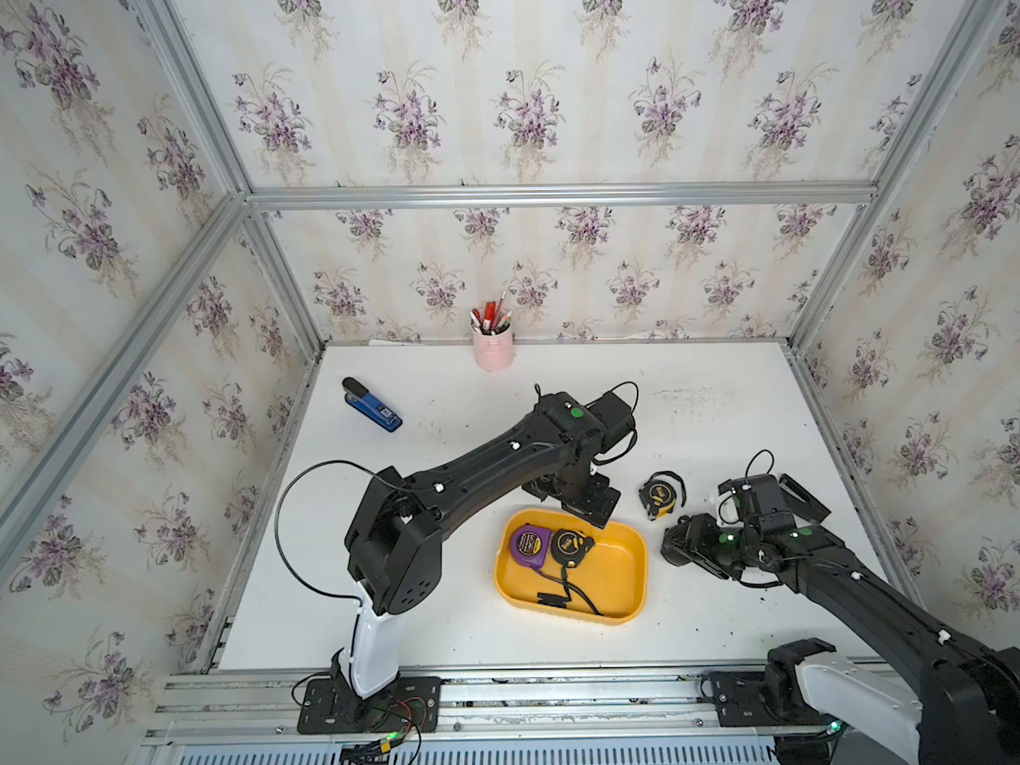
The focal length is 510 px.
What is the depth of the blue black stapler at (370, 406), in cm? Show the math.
Edges: (341, 384), (400, 429)
Physical size ≈ 16.0 cm
Size in pixels = √((400 − 341)² + (429 − 384)²) = 74 px
Distance from the camera = focal length × physical size ÷ size in pixels = 510 × 16.0 ÷ 74 = 110.3 cm
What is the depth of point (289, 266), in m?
1.087
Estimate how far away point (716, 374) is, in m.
1.191
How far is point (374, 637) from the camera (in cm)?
55.9
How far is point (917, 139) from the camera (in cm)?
87.3
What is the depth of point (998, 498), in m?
0.755
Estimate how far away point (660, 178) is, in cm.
97.3
